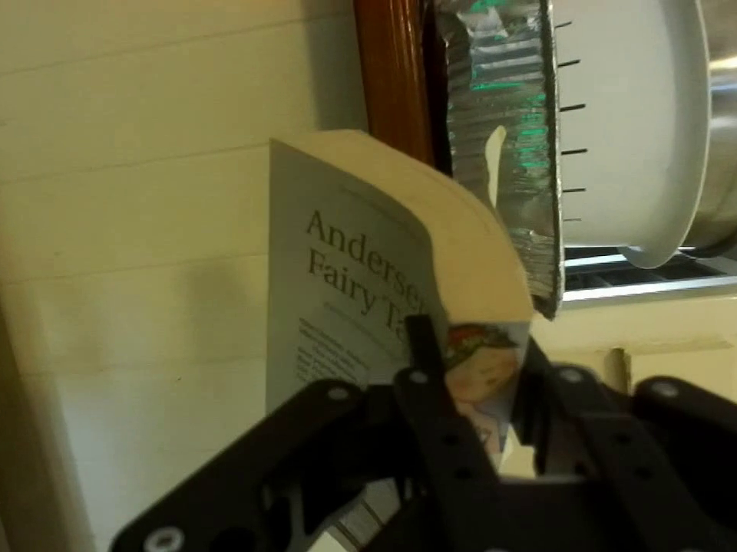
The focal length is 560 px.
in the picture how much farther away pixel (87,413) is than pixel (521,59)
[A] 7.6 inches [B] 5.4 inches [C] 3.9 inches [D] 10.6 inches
A
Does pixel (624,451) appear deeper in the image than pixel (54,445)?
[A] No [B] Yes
A
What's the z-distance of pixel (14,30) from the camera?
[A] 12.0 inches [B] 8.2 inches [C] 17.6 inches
C
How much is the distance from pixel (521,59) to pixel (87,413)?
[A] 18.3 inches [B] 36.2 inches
A
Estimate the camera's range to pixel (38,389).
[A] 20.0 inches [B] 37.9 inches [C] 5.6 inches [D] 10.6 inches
A
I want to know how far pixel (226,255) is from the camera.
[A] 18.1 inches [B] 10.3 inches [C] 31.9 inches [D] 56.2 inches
A
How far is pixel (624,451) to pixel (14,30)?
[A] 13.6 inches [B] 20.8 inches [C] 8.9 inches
B
